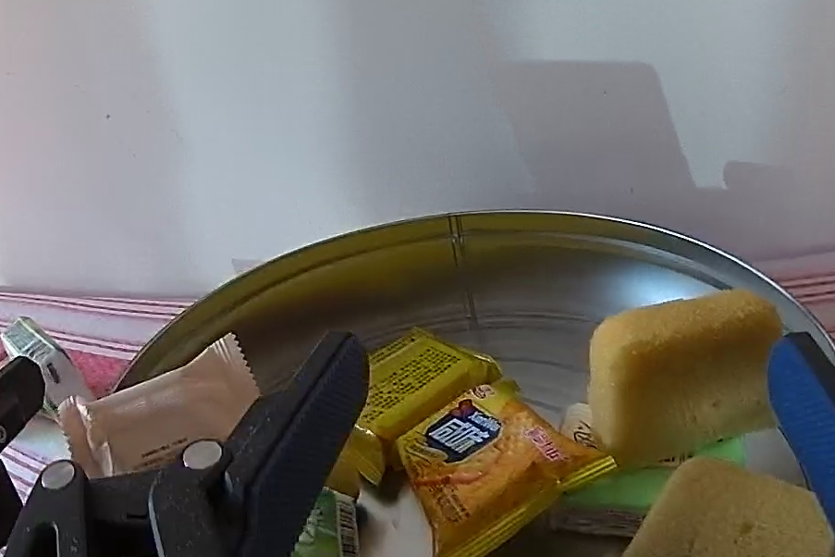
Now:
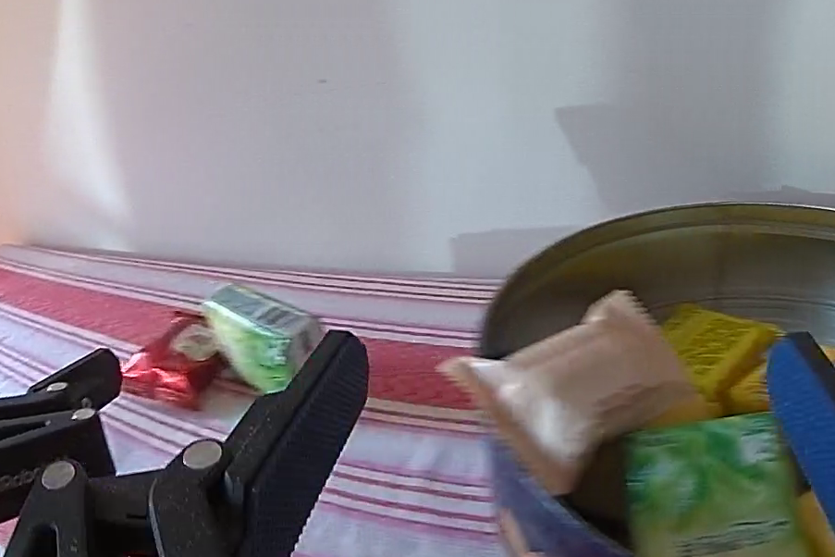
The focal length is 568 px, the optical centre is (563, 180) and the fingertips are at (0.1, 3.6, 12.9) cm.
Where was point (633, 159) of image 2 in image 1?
[383, 168]
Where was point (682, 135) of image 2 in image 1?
[430, 138]
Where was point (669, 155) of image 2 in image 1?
[413, 164]
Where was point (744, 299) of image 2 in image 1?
[507, 318]
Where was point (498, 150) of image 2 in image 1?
[254, 169]
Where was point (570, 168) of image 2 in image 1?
[326, 182]
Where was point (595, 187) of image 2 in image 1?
[351, 200]
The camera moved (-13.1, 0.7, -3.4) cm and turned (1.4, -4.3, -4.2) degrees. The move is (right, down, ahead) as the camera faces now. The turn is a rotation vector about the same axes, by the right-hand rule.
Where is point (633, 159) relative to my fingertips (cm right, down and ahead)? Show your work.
Same point in image 1: (383, 168)
Lens distortion: small
With the camera's turn undone = (383, 168) rotated by (-1.4, 4.3, 4.2) degrees = (430, 171)
Parallax in x = 430 - 633 = -203 px
Pixels from centre = 430 - 563 = -133 px
Depth = (focal length * move right - pixels from centre * move ahead) / parallax = (568 * (-13.1) - (-133) * (-3.4)) / (-203) = (-7440.8 - 452.2) / (-203) = -7893 / (-203) = 38.9 cm
Right of the camera = (x - centre x) * depth / focal length = (633 - 563) * 38.9 / 568 = 4.8 cm
Down from the camera = (y - centre y) * depth / focal length = (159 - 180) * 38.9 / 568 = -1.4 cm
Offset = (right, down, depth) - fingertips = (4.8, -1.4, 38.9) - (0.1, 3.6, 12.9) = (4.7, -5.0, 26.0) cm
If I closed now, would that point be between the fingertips? no
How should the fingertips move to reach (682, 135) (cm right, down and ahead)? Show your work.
Same point in image 1: (430, 138)
Lens distortion: small
With the camera's turn undone = (430, 138) rotated by (-1.4, 4.3, 4.2) degrees = (477, 145)
Parallax in x = 477 - 682 = -205 px
Pixels from centre = 477 - 563 = -86 px
Depth = (focal length * move right - pixels from centre * move ahead) / parallax = (568 * (-13.1) - (-86) * (-3.4)) / (-205) = (-7440.8 - 292.4) / (-205) = -7733.2 / (-205) = 37.7 cm
Right of the camera: about 8.1 cm
Down from the camera: about -3.0 cm
Offset = (right, down, depth) - fingertips = (8.1, -3.0, 37.7) - (0.1, 3.6, 12.9) = (8.0, -6.6, 24.8) cm
If I closed now, would that point be between the fingertips? no
